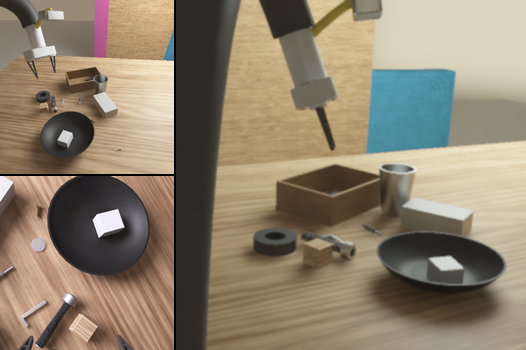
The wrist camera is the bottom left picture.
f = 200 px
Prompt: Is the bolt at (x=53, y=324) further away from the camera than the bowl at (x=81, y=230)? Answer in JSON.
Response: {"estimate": false}

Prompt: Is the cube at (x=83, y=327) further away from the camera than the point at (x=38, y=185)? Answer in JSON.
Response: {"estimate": false}

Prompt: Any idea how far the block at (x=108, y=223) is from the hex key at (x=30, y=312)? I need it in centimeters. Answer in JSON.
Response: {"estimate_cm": 19.4}

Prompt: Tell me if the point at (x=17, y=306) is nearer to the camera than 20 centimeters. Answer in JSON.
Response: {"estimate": false}

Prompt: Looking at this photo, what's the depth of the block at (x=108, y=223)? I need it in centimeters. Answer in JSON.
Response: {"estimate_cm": 34.2}

